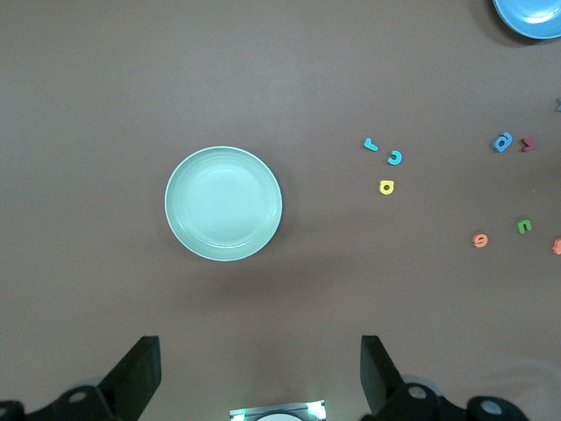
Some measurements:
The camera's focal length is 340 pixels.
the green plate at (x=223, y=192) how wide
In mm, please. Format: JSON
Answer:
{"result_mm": 198}
